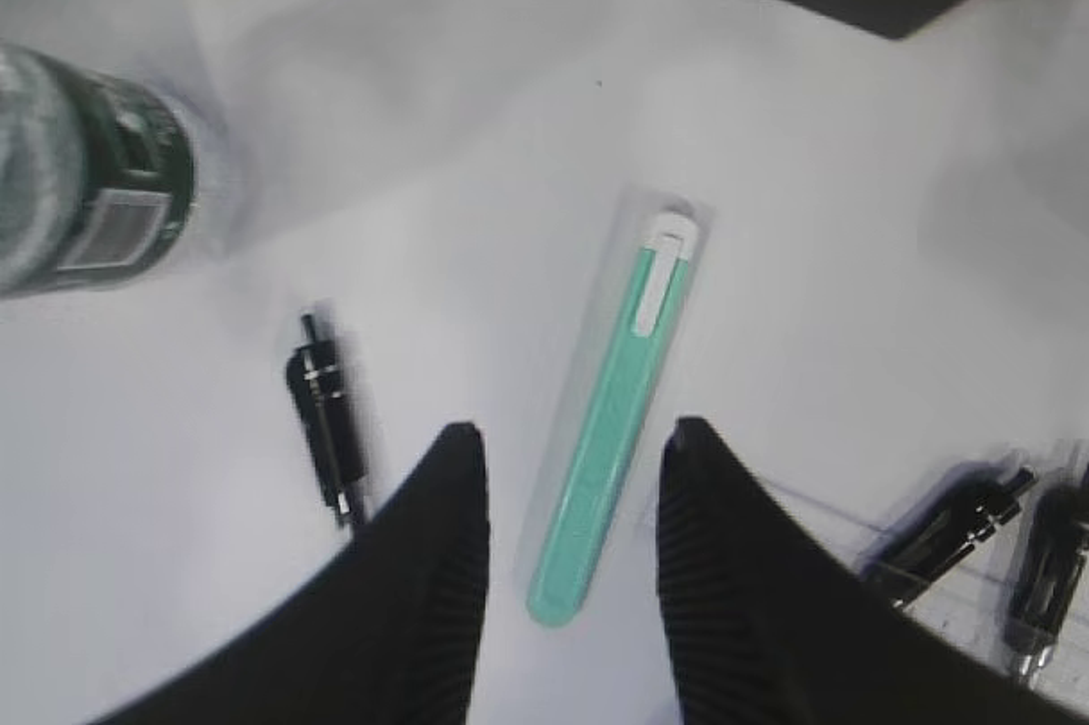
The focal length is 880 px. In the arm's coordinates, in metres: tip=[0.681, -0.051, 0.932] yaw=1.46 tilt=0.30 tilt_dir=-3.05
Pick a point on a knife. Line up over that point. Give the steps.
Knife: pixel (618, 419)
Going straight down, the gripper lands at: (587, 281)
Offset right in the image: about 0.009 m
Offset up in the image: about -0.038 m
Image right, in the arm's axes = (cos(yaw), sin(yaw)) = (cos(1.46), sin(1.46)) = (0.111, 0.994)
Image up, in the arm's axes = (-sin(yaw), cos(yaw)) = (-0.994, 0.111)
Move = offset right * image right + offset up * image up = 0.009 * (0.111, 0.994) + (-0.038) * (-0.994, 0.111) = (0.039, 0.005) m
Goal = tip + move = (0.681, -0.051) + (0.039, 0.005) = (0.720, -0.046) m
Length of the move = sqrt(0.039^2 + 0.005^2) = 0.039 m
Lined up before moving (within 0.02 m)? 0.039 >= 0.02, so no
